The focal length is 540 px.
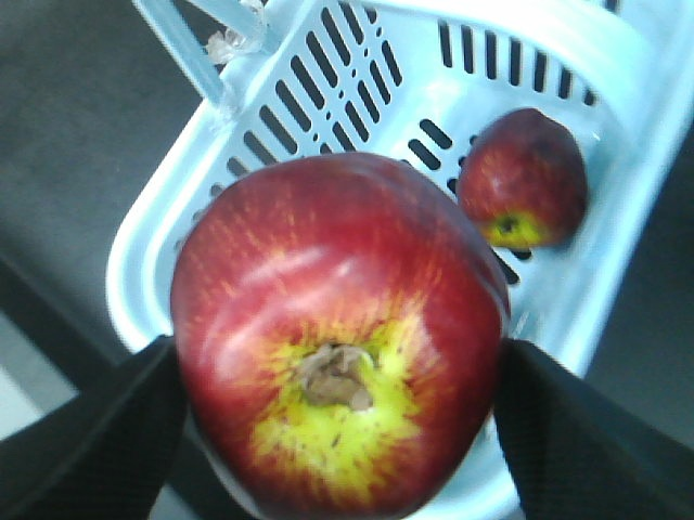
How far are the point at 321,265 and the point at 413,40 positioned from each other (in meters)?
0.308

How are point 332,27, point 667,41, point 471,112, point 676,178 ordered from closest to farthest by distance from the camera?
point 667,41
point 332,27
point 676,178
point 471,112

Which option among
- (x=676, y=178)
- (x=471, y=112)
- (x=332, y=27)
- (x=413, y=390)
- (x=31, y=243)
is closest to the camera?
(x=413, y=390)

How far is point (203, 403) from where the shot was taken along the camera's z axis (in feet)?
0.332

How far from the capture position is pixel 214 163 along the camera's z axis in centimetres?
27.5

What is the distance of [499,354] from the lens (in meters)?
0.108

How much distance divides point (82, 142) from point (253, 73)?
0.299 metres

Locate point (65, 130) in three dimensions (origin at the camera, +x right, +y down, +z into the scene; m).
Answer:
(-0.270, -0.108, 0.517)

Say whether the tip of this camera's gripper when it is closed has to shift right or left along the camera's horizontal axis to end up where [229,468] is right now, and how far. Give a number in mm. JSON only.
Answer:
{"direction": "left", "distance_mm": 23}

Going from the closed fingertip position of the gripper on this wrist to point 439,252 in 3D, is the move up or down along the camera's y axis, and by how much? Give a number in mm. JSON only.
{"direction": "up", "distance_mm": 28}

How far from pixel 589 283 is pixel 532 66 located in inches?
8.05

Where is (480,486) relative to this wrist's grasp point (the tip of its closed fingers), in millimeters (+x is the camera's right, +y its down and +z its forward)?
(45, 53, 63)

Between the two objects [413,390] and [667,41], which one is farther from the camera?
[667,41]

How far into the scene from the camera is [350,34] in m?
0.326

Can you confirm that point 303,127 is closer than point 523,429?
No

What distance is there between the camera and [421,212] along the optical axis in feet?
0.350

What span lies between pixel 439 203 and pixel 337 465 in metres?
0.055

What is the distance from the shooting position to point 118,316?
0.241 metres

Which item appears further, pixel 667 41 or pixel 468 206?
pixel 468 206

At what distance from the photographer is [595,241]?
0.206 metres

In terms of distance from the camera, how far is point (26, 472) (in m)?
0.066

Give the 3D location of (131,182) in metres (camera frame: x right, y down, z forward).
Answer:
(-0.190, -0.053, 0.473)

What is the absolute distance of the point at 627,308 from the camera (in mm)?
329

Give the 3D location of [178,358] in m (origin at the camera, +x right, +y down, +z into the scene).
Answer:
(-0.033, 0.023, 0.106)

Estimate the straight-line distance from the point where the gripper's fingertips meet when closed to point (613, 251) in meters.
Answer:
0.128

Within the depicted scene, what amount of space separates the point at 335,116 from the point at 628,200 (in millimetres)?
191

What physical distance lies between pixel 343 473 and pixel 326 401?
1.3 centimetres
